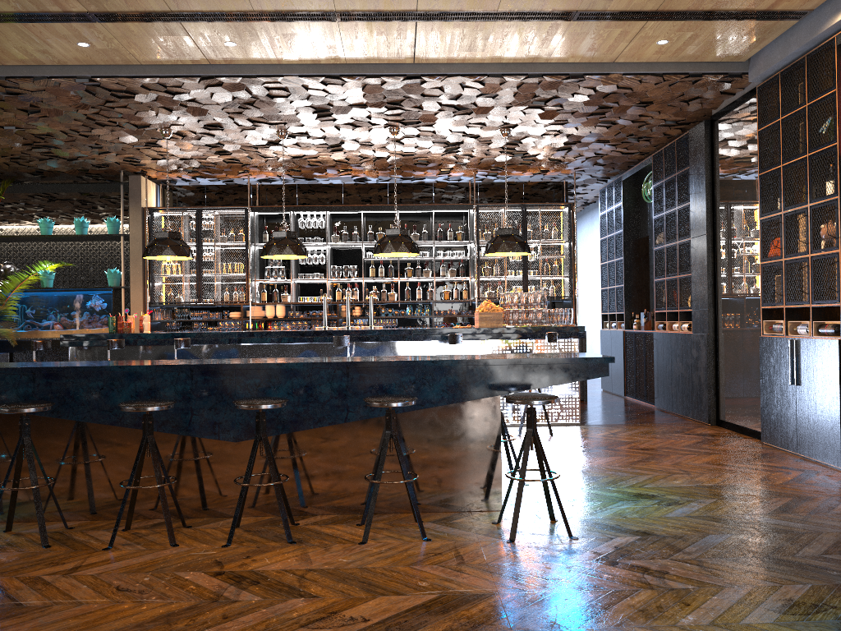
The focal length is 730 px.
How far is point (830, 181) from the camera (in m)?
6.14
